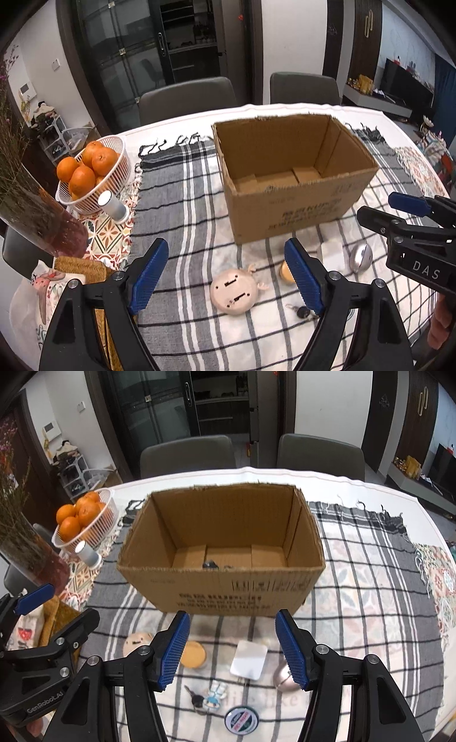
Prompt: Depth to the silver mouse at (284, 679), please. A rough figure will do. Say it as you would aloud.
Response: twenty centimetres

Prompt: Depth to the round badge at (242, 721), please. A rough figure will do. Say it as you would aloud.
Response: eighteen centimetres

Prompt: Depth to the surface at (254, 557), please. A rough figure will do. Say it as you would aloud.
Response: thirty-four centimetres

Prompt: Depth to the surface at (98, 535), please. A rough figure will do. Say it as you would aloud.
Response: forty-two centimetres

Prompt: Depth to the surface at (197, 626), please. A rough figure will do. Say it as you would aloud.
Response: twenty-nine centimetres

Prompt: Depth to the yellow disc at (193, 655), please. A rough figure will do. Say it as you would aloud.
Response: twenty-two centimetres

